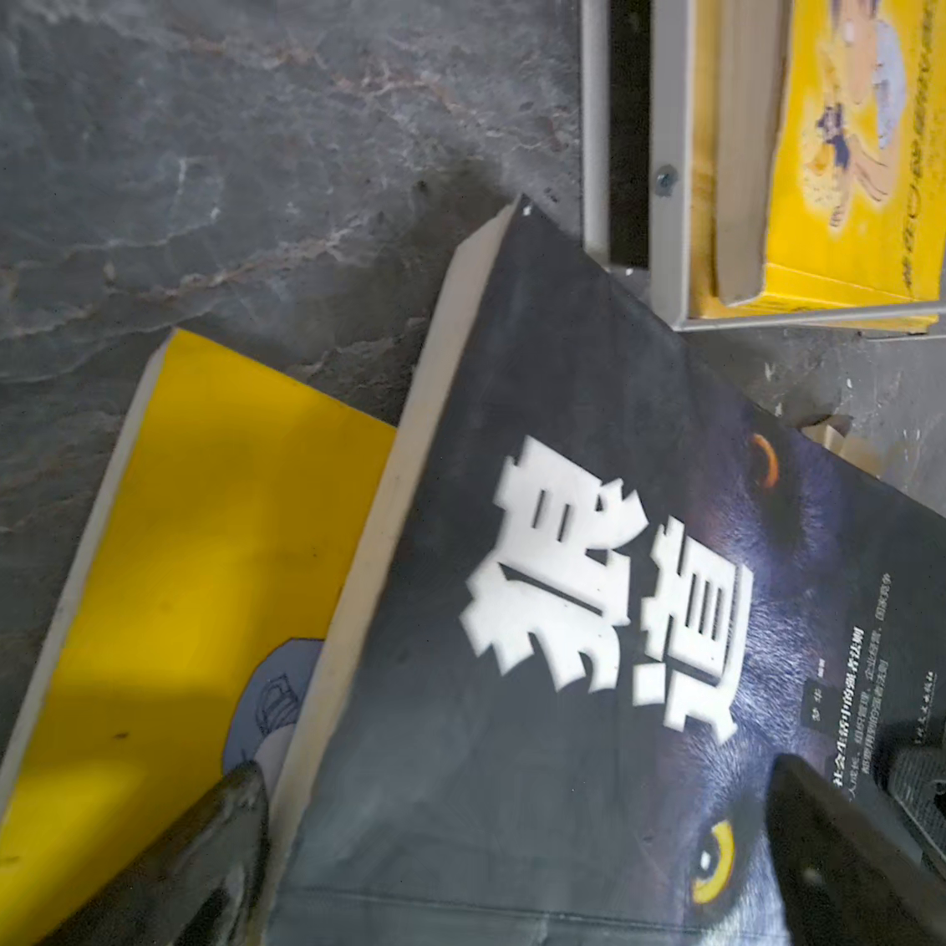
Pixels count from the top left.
Q: Which direction, right or left as seen by the camera, moves the yellow book located at x=245, y=468 horizontally farther from the black wolf book located at x=646, y=600?
Options: right | left
A: left
Q: Drawing a vertical divider line midway between the yellow book located at x=245, y=468 and the black wolf book located at x=646, y=600, which side of it is the black wolf book located at x=646, y=600 on, left or right?
Options: right | left
A: right
